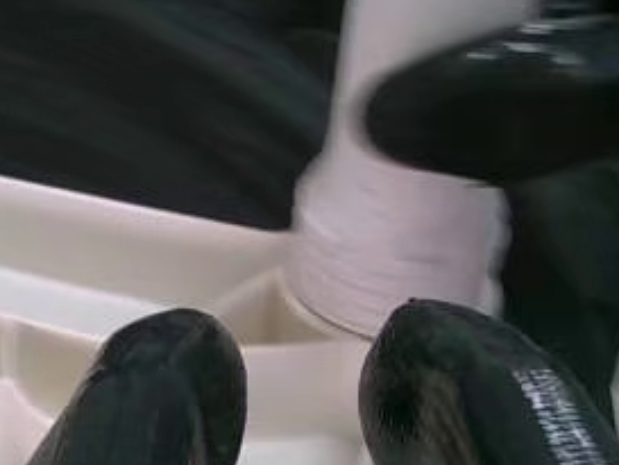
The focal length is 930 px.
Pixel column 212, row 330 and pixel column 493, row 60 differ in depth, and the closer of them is pixel column 212, row 330.
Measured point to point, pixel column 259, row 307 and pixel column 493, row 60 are 9 centimeters apart.
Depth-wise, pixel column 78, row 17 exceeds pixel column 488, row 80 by 19 centimeters.
